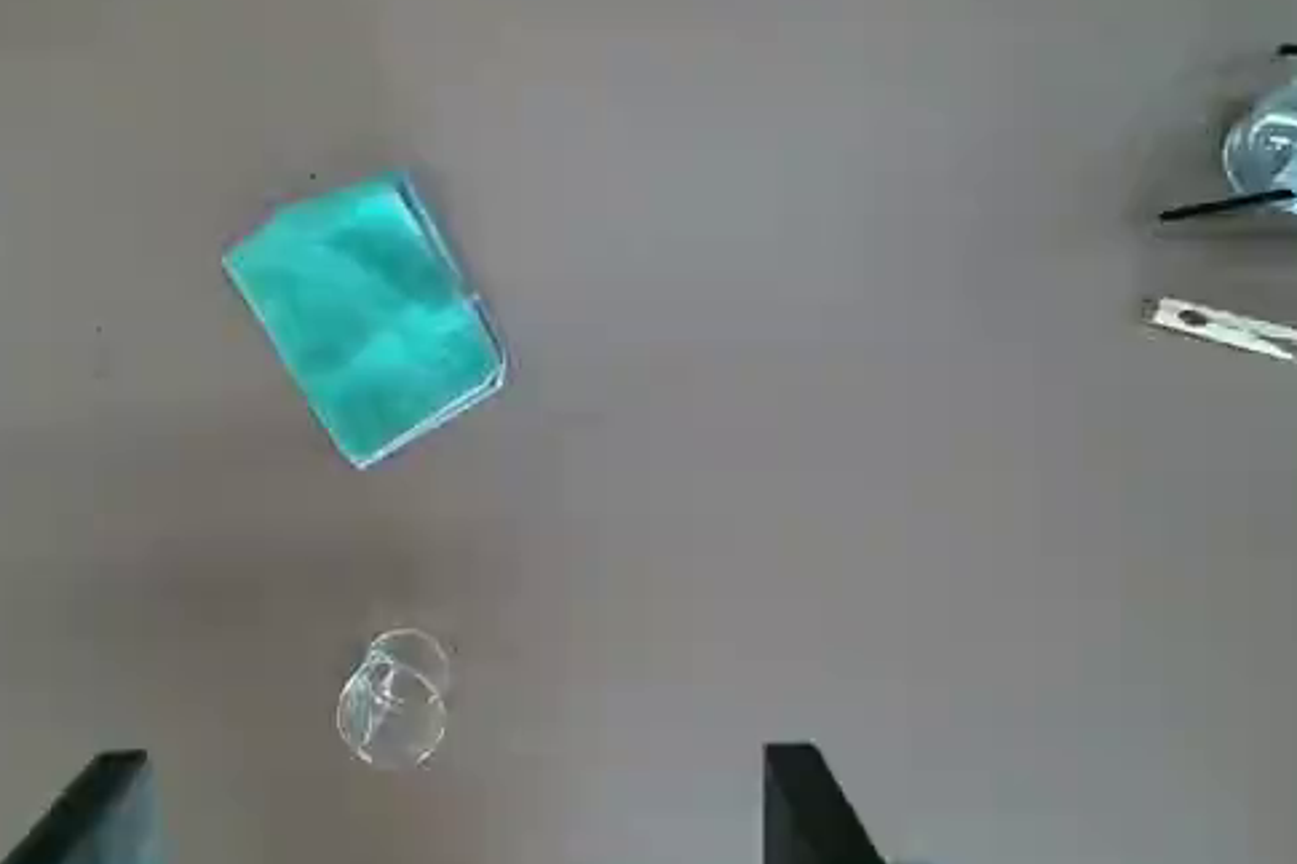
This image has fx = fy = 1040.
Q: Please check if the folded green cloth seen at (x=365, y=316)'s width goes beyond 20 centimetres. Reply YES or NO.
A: NO
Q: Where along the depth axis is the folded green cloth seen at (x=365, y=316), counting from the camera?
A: approx. 595 millimetres
